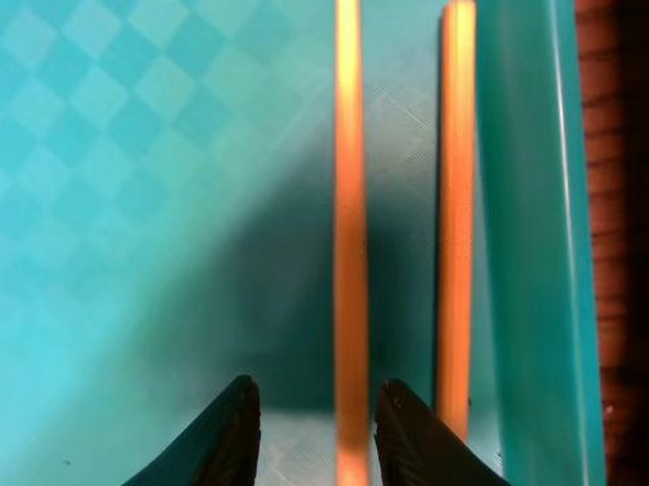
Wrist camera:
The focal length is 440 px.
**Are my fingertips within 99 mm of the thin wooden chopstick seen at column 460, row 182?**
yep

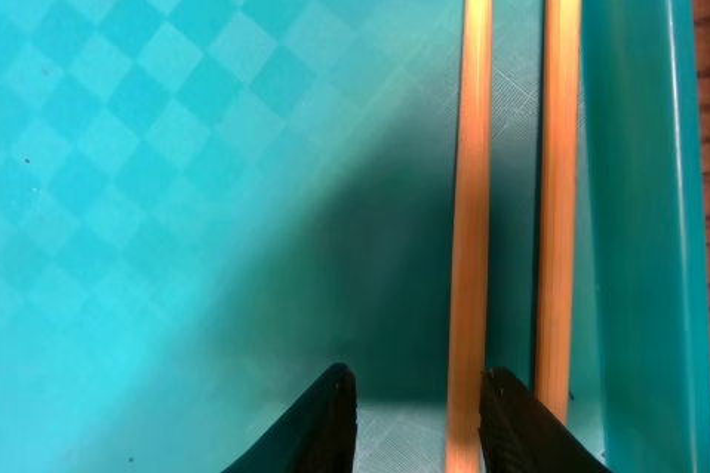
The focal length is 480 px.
**Are my fingertips within 20 mm of the thin wooden chopstick seen at column 472, row 196?**
nope

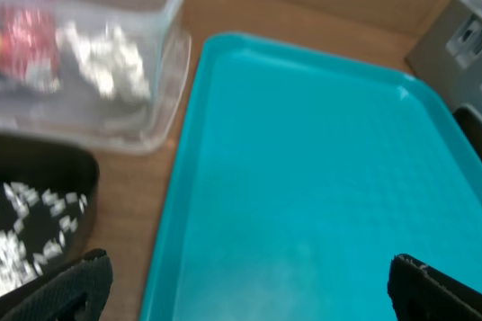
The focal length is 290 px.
**Are my fingertips within 90 mm of the teal tray seen at column 332, row 179?**
nope

